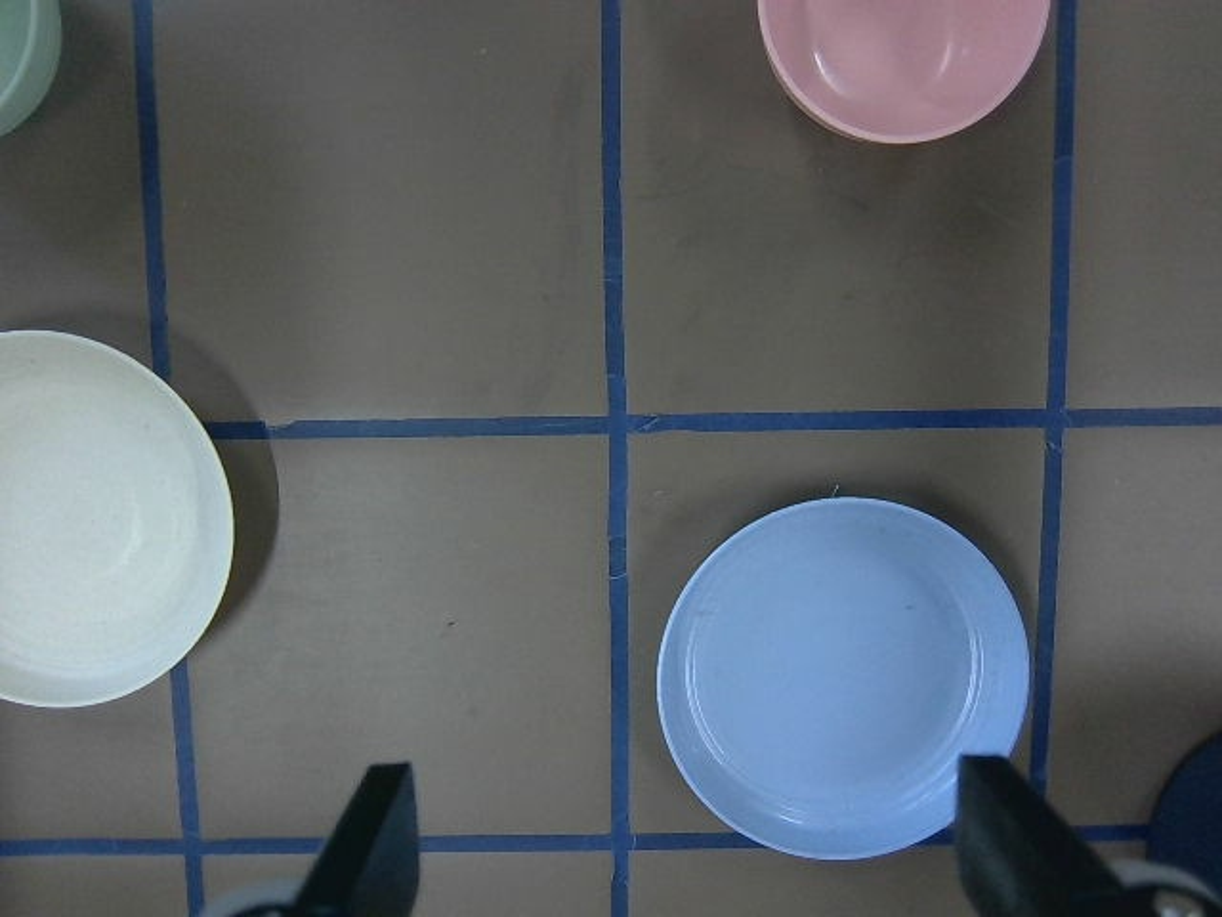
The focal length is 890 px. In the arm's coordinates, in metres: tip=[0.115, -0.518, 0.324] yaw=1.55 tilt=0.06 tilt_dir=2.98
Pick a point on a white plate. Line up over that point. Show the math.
White plate: at (96, 518)
Spot straight below the gripper: (637, 540)
Gap right in the image ≈ -0.290 m
Gap up in the image ≈ 0.020 m
Image right, in the arm's axes = (cos(yaw), sin(yaw)) = (cos(1.55), sin(1.55)) = (0.021, 1.000)
Image up, in the arm's axes = (-sin(yaw), cos(yaw)) = (-1.000, 0.021)
Move = gap right × image right + gap up × image up = -0.290 × (0.021, 1.000) + 0.020 × (-1.000, 0.021) = (-0.026, -0.290) m
Target = tip + move = (0.115, -0.518) + (-0.026, -0.290) = (0.089, -0.808) m
Distance to move = √((-0.026)² + (-0.290)²) = 0.291 m
Lined up already (within 0.02 m)? 0.291 ≥ 0.02, so no
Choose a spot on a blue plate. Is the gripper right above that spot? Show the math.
Blue plate: at (841, 679)
Spot straight below the gripper: (637, 540)
Gap right in the image ≈ 0.112 m
Gap up in the image ≈ -0.081 m
Image right, in the arm's axes = (cos(yaw), sin(yaw)) = (cos(1.55), sin(1.55)) = (0.021, 1.000)
Image up, in the arm's axes = (-sin(yaw), cos(yaw)) = (-1.000, 0.021)
Move = gap right × image right + gap up × image up = 0.112 × (0.021, 1.000) + (-0.081) × (-1.000, 0.021) = (0.083, 0.110) m
Target = tip + move = (0.115, -0.518) + (0.083, 0.110) = (0.198, -0.408) m
Distance to move = √(0.083² + 0.110²) = 0.138 m
Lined up (within 0.02 m)? 0.138 ≥ 0.02, so no
